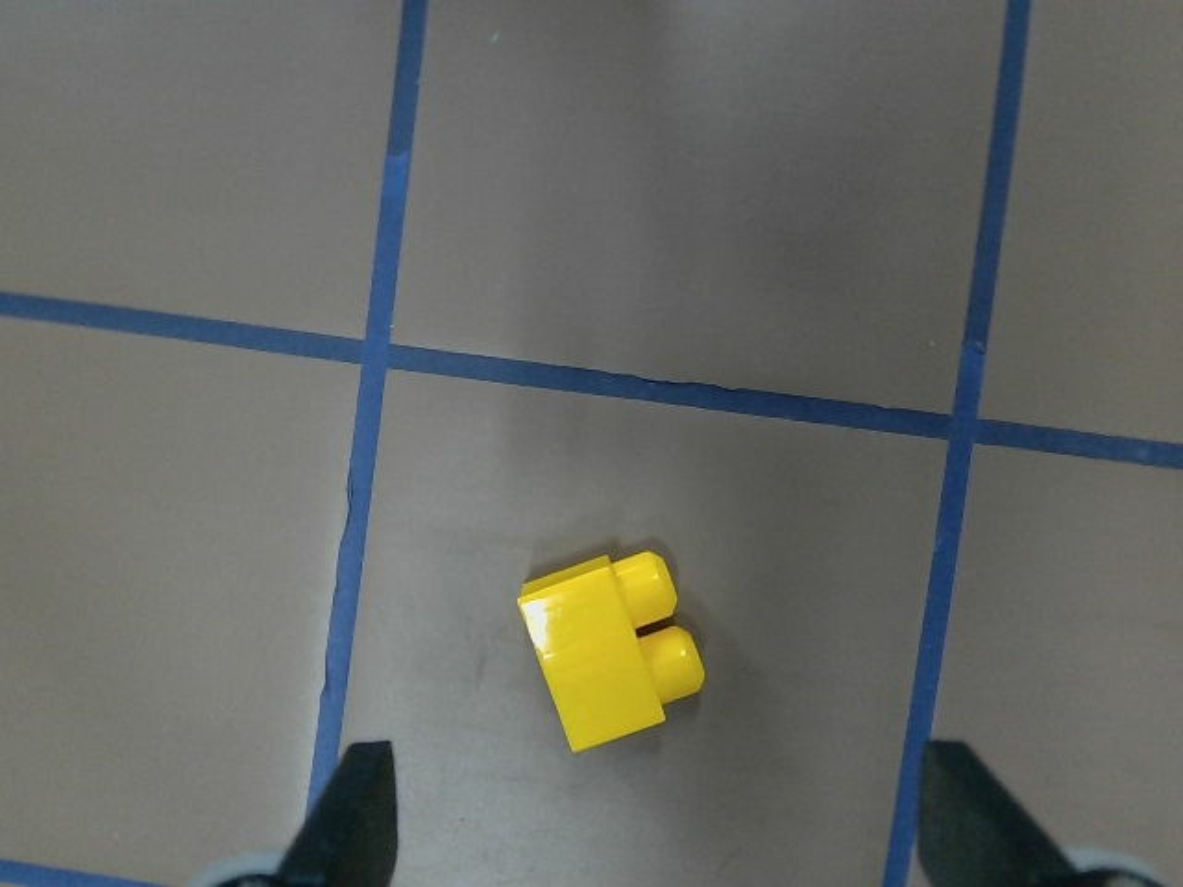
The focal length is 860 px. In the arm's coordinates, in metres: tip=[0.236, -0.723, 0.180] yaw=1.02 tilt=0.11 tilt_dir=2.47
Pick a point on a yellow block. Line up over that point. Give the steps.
Yellow block: at (610, 675)
Where the gripper would land: (628, 601)
Error right in the image ≈ -0.007 m
Error up in the image ≈ -0.027 m
Image right, in the arm's axes = (cos(yaw), sin(yaw)) = (cos(1.02), sin(1.02)) = (0.523, 0.852)
Image up, in the arm's axes = (-sin(yaw), cos(yaw)) = (-0.852, 0.523)
Move = error right × image right + error up × image up = -0.007 × (0.523, 0.852) + (-0.027) × (-0.852, 0.523) = (0.019, -0.020) m
New position = tip + move = (0.236, -0.723) + (0.019, -0.020) = (0.255, -0.743) m
Distance to move = √(0.019² + (-0.020)²) = 0.028 m
Already lined up (within 0.02 m)? 0.028 ≥ 0.02, so no
